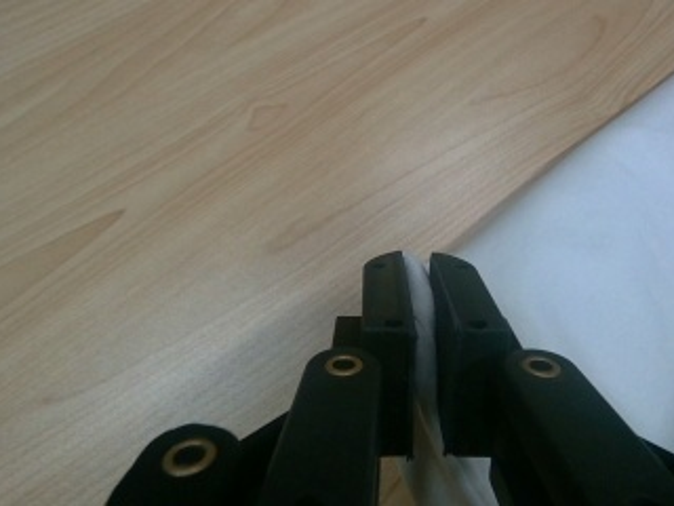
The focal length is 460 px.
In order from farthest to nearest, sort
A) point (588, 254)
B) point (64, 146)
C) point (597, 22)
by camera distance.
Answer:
1. point (597, 22)
2. point (64, 146)
3. point (588, 254)

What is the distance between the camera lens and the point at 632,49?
0.22 meters

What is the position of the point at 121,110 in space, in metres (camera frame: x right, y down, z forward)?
(-0.099, -0.066, 0.217)

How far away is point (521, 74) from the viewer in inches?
8.56

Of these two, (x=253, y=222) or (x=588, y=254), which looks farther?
(x=253, y=222)

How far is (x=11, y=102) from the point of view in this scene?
0.730ft

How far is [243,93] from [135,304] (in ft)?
0.35

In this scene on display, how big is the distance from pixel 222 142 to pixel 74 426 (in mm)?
123

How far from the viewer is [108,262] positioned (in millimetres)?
183

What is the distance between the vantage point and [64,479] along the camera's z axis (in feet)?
0.49

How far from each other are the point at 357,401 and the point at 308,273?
117 mm

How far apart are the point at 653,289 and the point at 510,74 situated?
127 millimetres

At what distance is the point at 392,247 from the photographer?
179 millimetres

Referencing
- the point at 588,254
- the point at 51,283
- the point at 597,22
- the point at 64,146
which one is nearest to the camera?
the point at 588,254

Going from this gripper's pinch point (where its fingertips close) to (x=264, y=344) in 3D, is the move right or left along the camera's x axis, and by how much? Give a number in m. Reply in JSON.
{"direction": "left", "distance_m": 0.044}

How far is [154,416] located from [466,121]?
17.3 cm

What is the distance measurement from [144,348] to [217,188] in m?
0.07

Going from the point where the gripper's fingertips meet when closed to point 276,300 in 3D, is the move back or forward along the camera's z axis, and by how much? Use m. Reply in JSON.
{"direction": "forward", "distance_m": 0.060}

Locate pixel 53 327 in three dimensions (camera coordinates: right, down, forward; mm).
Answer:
(-102, 27, 173)

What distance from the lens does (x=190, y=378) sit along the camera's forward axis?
0.16 m

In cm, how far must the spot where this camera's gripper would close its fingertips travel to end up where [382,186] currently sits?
8.7

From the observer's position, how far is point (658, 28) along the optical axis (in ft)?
0.75

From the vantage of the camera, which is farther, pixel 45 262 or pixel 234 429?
pixel 45 262

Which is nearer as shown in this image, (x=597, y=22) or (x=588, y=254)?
(x=588, y=254)

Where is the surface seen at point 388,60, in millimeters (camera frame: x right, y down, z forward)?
(26, -96, 225)

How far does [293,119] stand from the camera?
0.21m

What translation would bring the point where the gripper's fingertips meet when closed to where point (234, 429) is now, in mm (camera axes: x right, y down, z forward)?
(-52, 50, 41)
